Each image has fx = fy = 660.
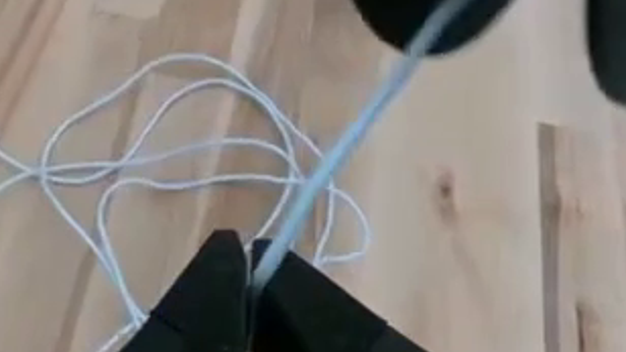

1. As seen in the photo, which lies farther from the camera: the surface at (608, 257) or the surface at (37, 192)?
Of the surface at (608, 257) and the surface at (37, 192), the camera is farther from the surface at (608, 257).
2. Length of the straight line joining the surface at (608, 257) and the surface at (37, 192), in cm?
The surface at (37, 192) lies at a distance from the surface at (608, 257) of about 29.5 cm.
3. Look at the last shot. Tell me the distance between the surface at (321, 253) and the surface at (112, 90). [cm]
A straight line from the surface at (321, 253) to the surface at (112, 90) would be 14.3 cm long.
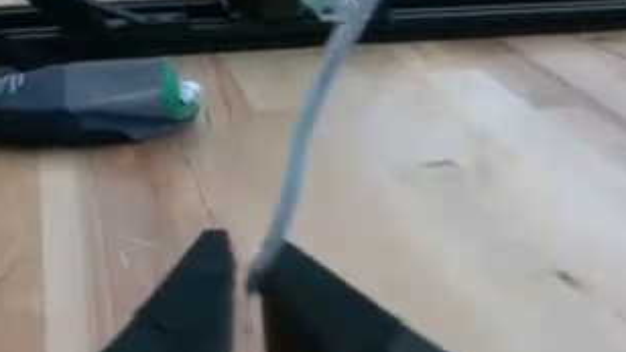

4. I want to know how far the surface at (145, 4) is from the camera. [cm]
As far as I can tell, the surface at (145, 4) is 49.5 cm from the camera.
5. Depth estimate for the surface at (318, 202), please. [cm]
The camera is separated from the surface at (318, 202) by 32.9 cm.
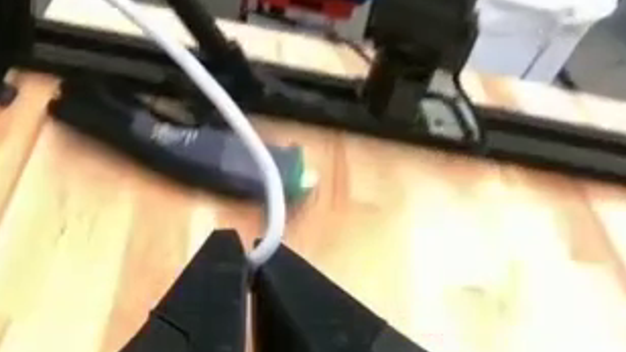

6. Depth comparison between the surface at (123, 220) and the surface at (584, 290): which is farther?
In this photo, of the surface at (123, 220) and the surface at (584, 290), the more distant one is the surface at (584, 290).
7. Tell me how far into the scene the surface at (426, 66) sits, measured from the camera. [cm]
Seen from the camera, the surface at (426, 66) lies at a depth of 60.6 cm.
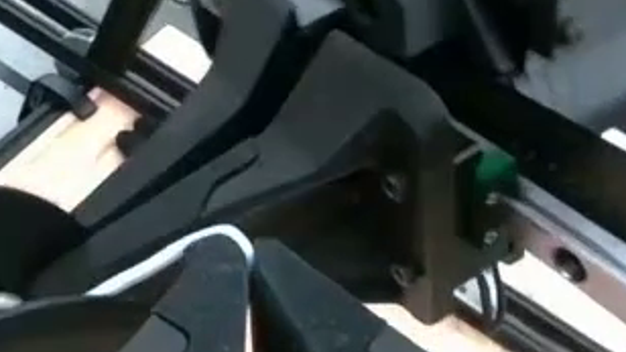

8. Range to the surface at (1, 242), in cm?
The z-distance from the camera to the surface at (1, 242) is 10.9 cm.
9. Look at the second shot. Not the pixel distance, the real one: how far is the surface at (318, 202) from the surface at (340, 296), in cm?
The surface at (318, 202) and the surface at (340, 296) are 24.4 cm apart.
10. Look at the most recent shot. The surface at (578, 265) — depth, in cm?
The surface at (578, 265) has a depth from the camera of 11.7 cm.
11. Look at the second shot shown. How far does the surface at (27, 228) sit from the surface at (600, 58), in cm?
In the real scene, the surface at (600, 58) and the surface at (27, 228) are separated by 44.4 cm, point to point.
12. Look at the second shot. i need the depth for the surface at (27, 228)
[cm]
The depth of the surface at (27, 228) is 28.1 cm.
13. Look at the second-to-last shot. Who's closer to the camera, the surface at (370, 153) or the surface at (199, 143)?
Between the surface at (370, 153) and the surface at (199, 143), the one that comes first in depth is the surface at (199, 143).
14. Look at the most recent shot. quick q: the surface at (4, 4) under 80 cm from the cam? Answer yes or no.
Yes.
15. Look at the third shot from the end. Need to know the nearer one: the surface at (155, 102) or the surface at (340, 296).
Looking at the surface at (155, 102) and the surface at (340, 296), what sits nearer the lens is the surface at (340, 296).
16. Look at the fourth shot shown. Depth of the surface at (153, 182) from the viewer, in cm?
The estimated depth of the surface at (153, 182) from the camera is 12.7 cm.
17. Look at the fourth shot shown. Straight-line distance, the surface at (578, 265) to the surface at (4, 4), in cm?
From the surface at (578, 265) to the surface at (4, 4) it is 61.3 cm.
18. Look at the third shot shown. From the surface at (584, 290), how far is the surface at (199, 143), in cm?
The 3D distance between the surface at (584, 290) and the surface at (199, 143) comes to 31.5 cm.
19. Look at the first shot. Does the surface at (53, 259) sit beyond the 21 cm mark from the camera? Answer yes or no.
Yes.
